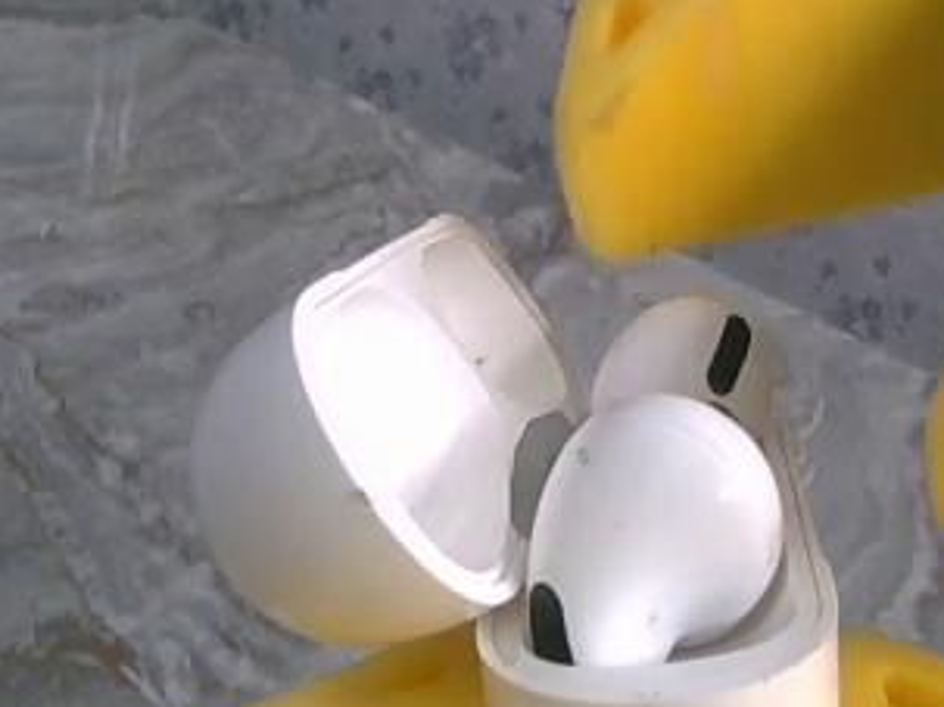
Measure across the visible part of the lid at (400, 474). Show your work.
Actual span ~ 2.0 cm
Edges: (305, 294), (474, 614)
Span in the image = sqrt((474 - 305)**2 + (614 - 294)**2) = 362 px
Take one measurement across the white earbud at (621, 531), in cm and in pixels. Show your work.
Actual span ~ 1.5 cm
Edges: (534, 531), (780, 531)
Span in the image = 780 - 534 = 246 px
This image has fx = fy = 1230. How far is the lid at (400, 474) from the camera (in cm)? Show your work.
Distance from the camera = focal length * actual span / span in the image = 1230 * 2.0 / 362 = 6.8 cm
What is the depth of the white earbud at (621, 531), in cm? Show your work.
Distance from the camera = focal length * actual span / span in the image = 1230 * 1.5 / 246 = 7.5 cm
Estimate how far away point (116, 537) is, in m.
0.413
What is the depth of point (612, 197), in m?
0.106
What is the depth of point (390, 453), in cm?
7.1
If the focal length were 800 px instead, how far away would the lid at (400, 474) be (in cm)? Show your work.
Distance from the camera = focal length * actual span / span in the image = 800 * 2.0 / 362 = 4.4 cm
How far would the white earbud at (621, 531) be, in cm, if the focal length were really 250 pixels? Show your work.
Distance from the camera = focal length * actual span / span in the image = 250 * 1.5 / 246 = 1.5 cm
